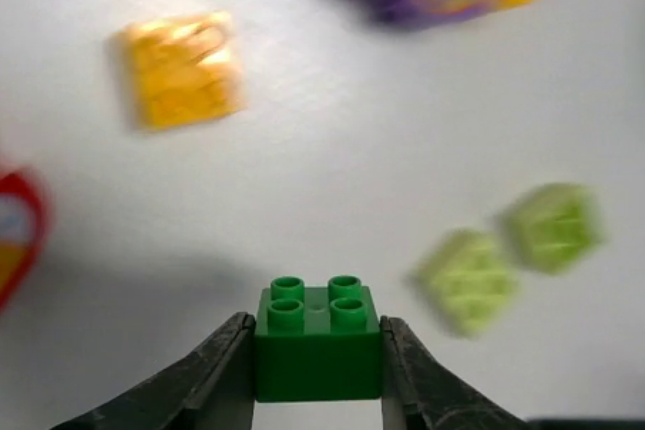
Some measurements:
To be in the horizontal centre of the wrist-camera image, the small green brick located at (469, 281) would need to be nudged to the left.
Left/right direction to push the small green brick located at (469, 281) to the dark green lego located at (316, 332): left.
the small green brick located at (469, 281) is the destination; in depth from the camera, the dark green lego located at (316, 332) goes farther
